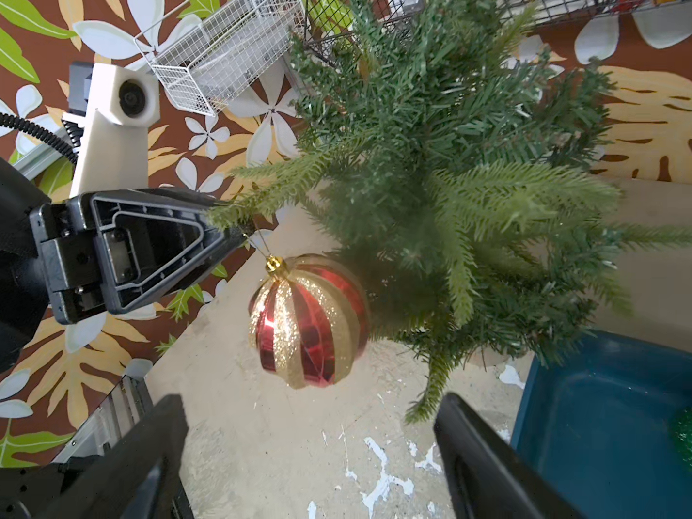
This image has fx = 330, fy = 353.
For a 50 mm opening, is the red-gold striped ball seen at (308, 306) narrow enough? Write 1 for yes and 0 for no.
0

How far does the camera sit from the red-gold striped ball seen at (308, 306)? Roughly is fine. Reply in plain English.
Roughly 171 mm.

